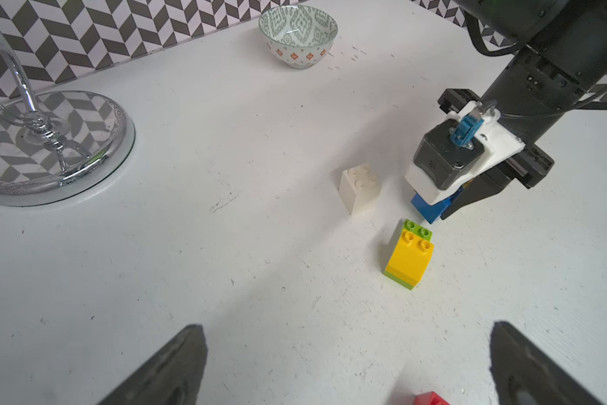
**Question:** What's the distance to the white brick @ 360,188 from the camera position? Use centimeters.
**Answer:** 29.7 centimeters

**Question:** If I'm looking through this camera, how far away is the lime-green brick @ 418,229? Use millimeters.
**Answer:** 279 millimeters

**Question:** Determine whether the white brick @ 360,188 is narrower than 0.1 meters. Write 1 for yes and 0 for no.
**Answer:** 1

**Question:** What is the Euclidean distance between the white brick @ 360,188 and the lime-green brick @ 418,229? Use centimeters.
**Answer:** 6.5 centimeters

